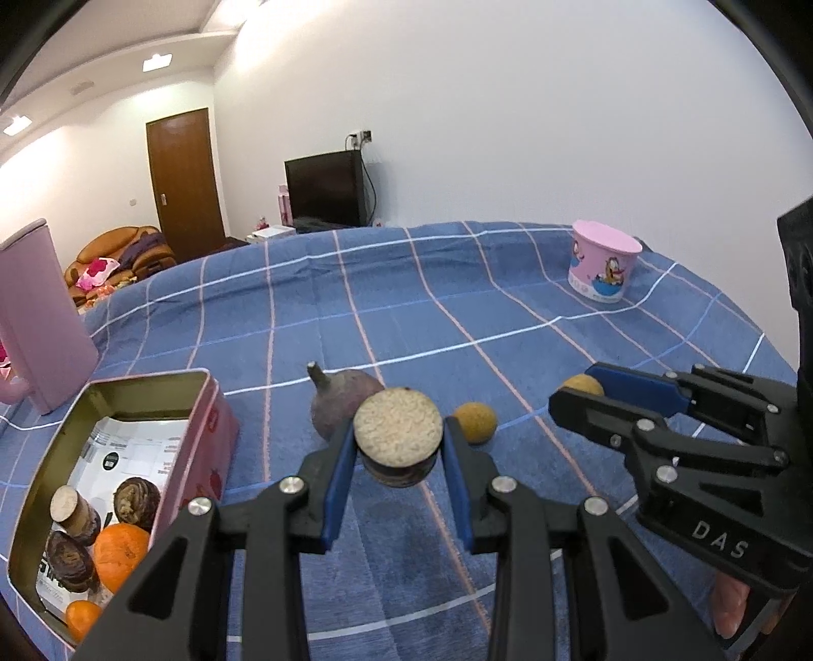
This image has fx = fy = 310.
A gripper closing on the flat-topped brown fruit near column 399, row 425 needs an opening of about 1.2 inches.
